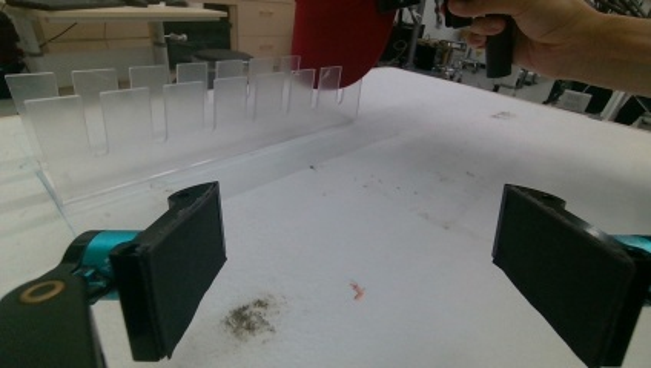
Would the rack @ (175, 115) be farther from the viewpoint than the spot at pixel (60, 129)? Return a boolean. True
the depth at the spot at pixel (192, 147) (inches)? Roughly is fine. I'd estimate 10 in.
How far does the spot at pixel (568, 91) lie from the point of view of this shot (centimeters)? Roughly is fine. The spot at pixel (568, 91) sits about 290 cm away.
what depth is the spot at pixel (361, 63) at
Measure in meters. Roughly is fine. The camera is 0.35 m from the spot at pixel (361, 63).
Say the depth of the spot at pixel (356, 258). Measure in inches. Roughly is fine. Around 8 in.
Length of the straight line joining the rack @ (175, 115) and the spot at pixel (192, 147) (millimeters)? roughly 30 mm
